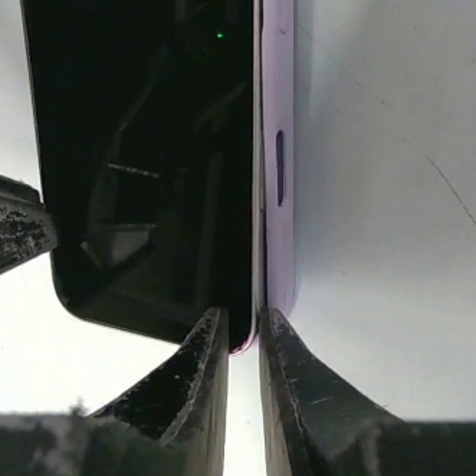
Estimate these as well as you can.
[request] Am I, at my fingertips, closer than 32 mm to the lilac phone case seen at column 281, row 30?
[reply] No
